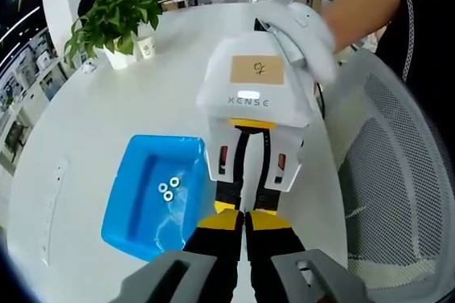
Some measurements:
| longest extent of the tan sticker @ (251, 69) | 32 mm |
| distance between the tan sticker @ (251, 69) and the blue container @ (144, 225) | 240 mm |
| the potted plant @ (141, 9) vs the blue container @ (144, 225) farther | The potted plant |
| the tan sticker @ (251, 69) camera depth | 101 mm |
